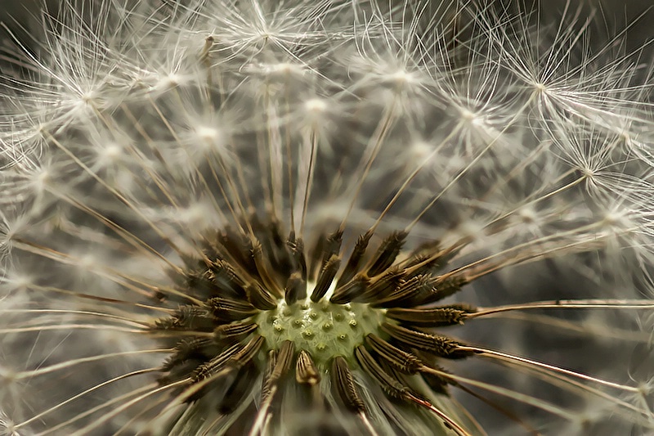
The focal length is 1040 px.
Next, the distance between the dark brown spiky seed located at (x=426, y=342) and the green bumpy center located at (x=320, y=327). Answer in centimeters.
Roughly 0.4 cm.
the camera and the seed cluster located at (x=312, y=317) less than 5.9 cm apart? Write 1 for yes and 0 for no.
1
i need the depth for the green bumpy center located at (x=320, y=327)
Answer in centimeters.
About 4.0 cm from the camera.
